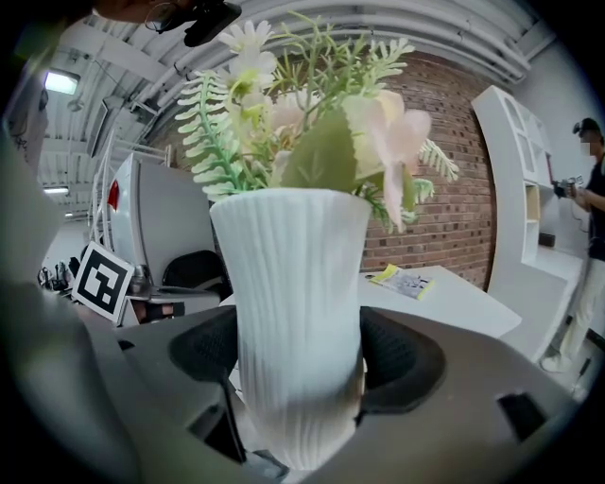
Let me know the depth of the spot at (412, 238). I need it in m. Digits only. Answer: 0.715
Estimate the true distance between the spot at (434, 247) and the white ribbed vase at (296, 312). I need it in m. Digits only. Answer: 1.019
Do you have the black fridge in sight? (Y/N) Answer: N
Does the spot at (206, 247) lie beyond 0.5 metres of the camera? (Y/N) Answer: Y
